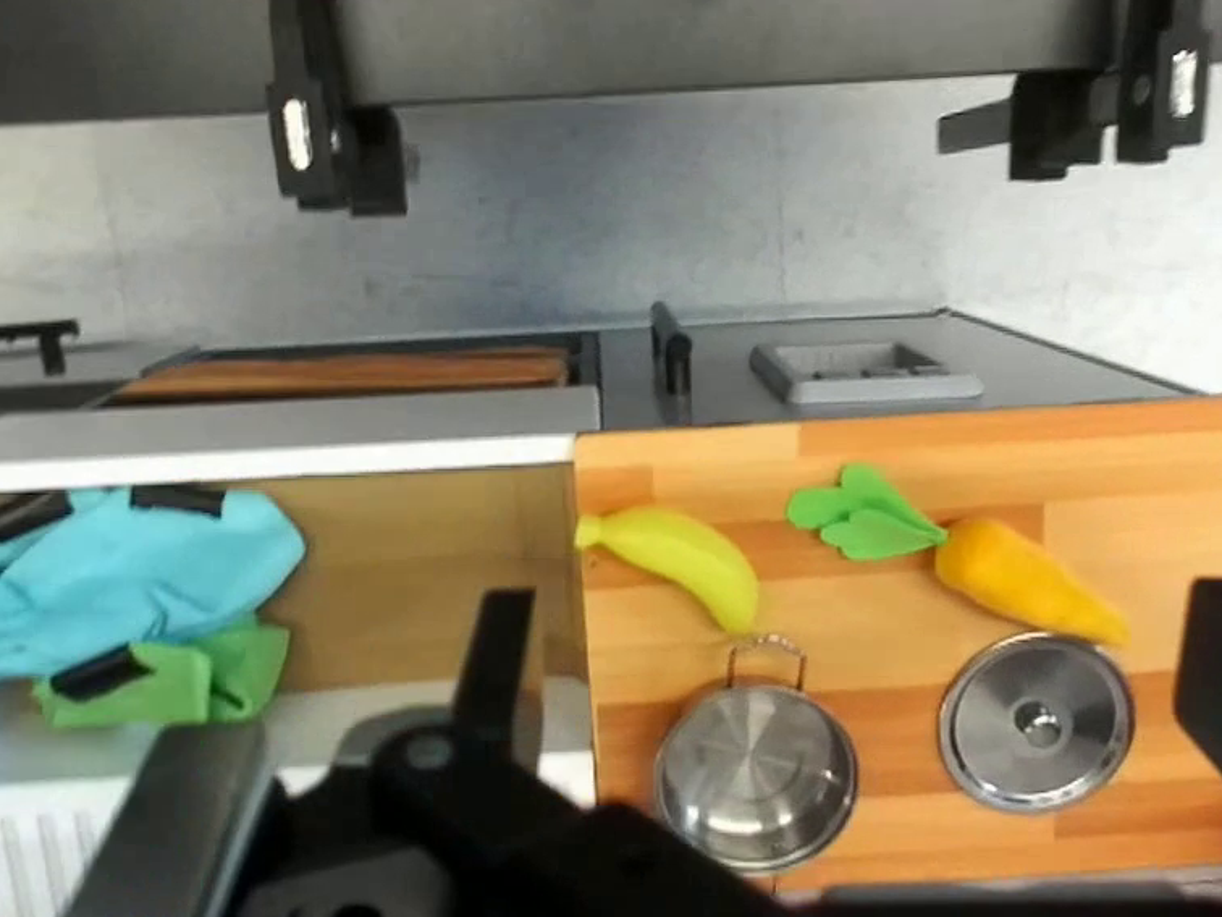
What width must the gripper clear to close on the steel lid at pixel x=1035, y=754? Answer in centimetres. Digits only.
9.6

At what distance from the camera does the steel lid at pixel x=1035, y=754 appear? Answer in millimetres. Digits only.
598

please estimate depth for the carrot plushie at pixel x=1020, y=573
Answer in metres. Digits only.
0.549

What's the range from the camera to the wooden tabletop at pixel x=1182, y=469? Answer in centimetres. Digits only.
56.7

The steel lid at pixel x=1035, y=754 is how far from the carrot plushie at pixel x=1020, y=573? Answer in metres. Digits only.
0.109

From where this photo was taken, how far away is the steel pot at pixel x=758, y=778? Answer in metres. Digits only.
0.594

